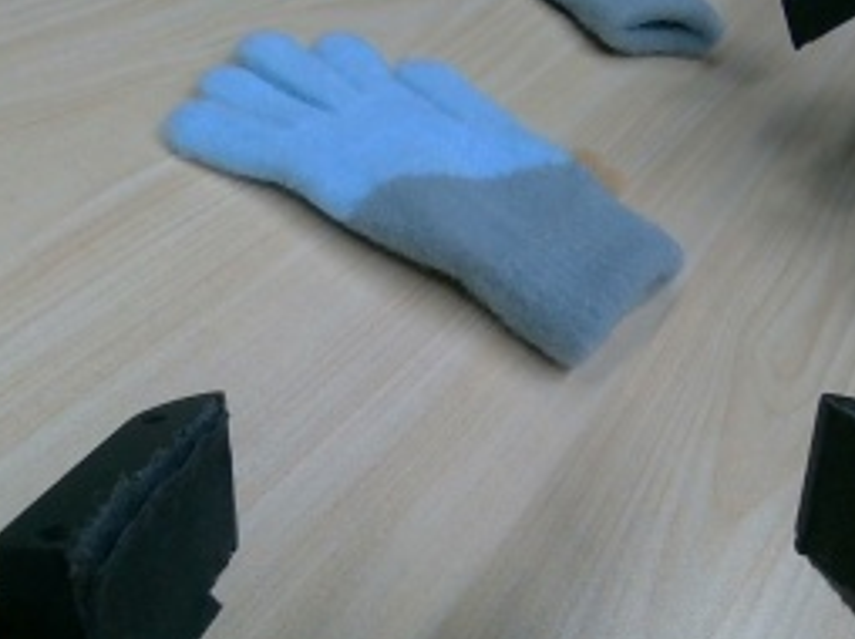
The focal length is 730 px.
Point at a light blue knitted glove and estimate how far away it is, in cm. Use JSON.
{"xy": [382, 139], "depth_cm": 19.3}
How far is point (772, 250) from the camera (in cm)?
22.6
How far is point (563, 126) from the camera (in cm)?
23.7
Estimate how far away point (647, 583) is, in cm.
14.8
